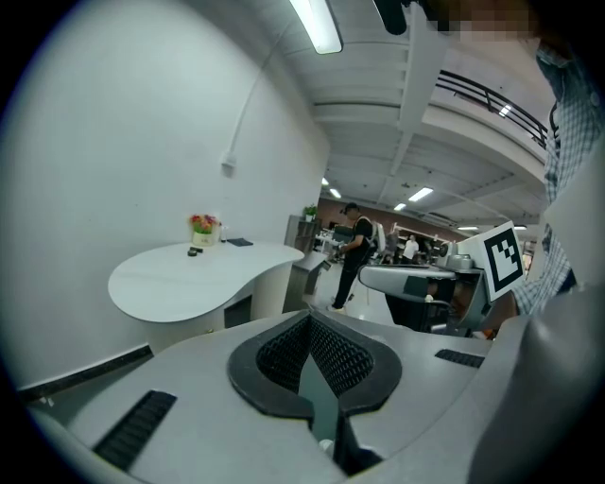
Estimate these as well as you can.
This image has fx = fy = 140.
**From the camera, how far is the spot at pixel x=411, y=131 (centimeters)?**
about 115.3 centimeters

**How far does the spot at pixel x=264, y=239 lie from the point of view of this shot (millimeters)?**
about 1476 millimeters

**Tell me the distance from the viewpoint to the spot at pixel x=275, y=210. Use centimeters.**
about 150.5 centimeters

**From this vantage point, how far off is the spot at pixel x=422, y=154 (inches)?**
about 69.5 inches

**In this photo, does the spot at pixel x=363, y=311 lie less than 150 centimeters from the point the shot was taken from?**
nope

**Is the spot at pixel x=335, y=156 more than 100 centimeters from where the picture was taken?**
yep

